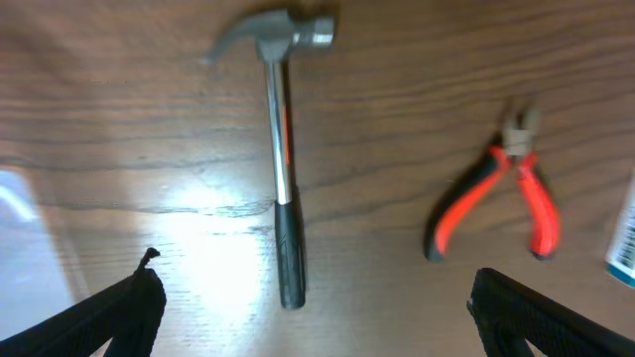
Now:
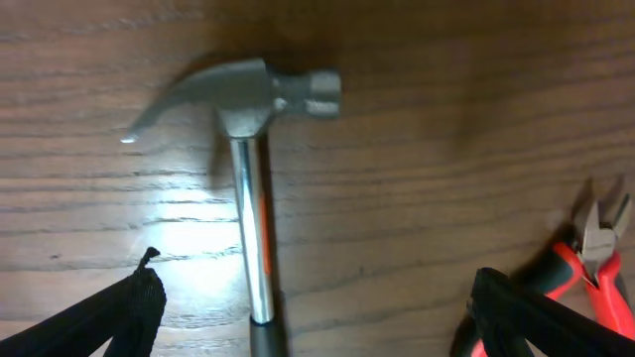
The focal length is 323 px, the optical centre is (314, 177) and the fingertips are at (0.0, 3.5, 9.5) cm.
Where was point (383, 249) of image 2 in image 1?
[367, 151]
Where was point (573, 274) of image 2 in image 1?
[502, 165]
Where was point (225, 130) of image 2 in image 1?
[262, 57]
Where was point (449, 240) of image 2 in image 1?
[415, 145]
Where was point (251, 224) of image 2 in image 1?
[277, 130]
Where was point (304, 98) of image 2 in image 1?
[310, 34]
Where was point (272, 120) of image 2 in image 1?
[291, 50]
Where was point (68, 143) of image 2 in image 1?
[159, 73]
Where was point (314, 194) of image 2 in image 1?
[318, 108]
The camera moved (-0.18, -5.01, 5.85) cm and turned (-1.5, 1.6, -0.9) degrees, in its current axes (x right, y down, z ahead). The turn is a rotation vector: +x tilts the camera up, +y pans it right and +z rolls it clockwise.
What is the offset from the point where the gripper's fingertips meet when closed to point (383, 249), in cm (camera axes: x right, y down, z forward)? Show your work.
Match in image 1: (367, 151)
Lens distortion: small
With the camera's turn undone = (367, 151) rotated by (1.5, -1.6, 0.9) degrees = (358, 143)
Shift in y = 143 - 249 = -106 px
Pixels from centre = 143 - 177 = -34 px
Depth = (focal length * move down - pixels from centre * move ahead) / shift = (323 * (-5.01) - (-34) * 5.85) / (-106) = (-1618.23 - (-198.9)) / (-106) = -1419.33 / (-106) = 13.4 cm
Right of the camera = (x - centre x) * depth / focal length = (383 - 314) * 13.4 / 323 = 2.9 cm
Down from the camera = (y - centre y) * depth / focal length = (249 - 177) * 13.4 / 323 = 3.0 cm
From the fingertips = (right, down, depth) - fingertips = (2.9, 3.0, 13.4) - (0.0, 3.5, 9.5) = (2.9, -0.5, 3.9) cm
Between the fingers? no
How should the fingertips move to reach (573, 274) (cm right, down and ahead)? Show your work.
Match in image 1: (502, 165)
Lens distortion: small
With the camera's turn undone = (502, 165) rotated by (1.5, -1.6, 0.9) degrees = (491, 160)
Shift in y = 160 - 274 = -114 px
Pixels from centre = 160 - 177 = -17 px
Depth = (focal length * move down - pixels from centre * move ahead) / shift = (323 * (-5.01) - (-17) * 5.85) / (-114) = (-1618.23 - (-99.45)) / (-114) = -1518.78 / (-114) = 13.3 cm
Right of the camera ≈ 10.8 cm
Down from the camera ≈ 4.1 cm
From the fingertips = (right, down, depth) - fingertips = (10.8, 4.1, 13.3) - (0.0, 3.5, 9.5) = (10.8, 0.6, 3.8) cm
Between the fingers? no
